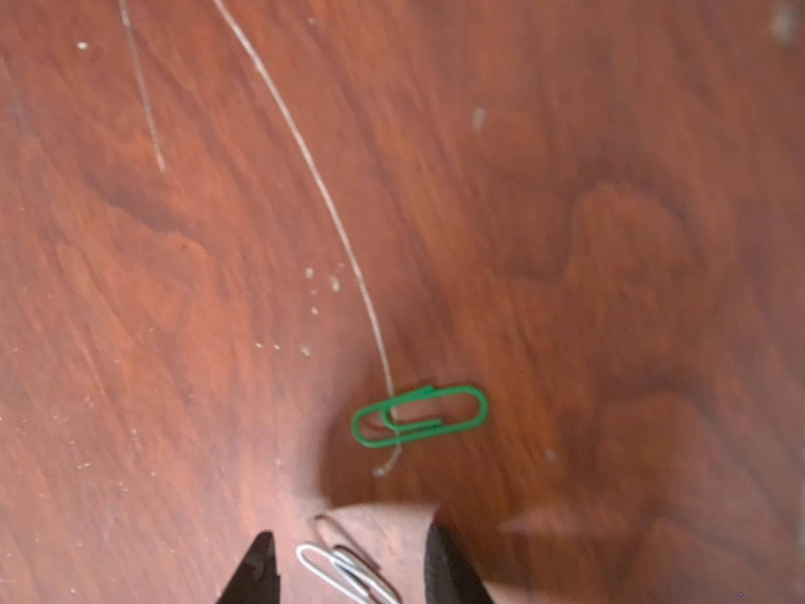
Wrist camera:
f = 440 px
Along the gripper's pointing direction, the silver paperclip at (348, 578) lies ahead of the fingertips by 0.5 centimetres.
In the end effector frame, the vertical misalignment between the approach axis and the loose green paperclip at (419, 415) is 3.0 centimetres up.
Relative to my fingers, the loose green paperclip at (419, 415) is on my right.
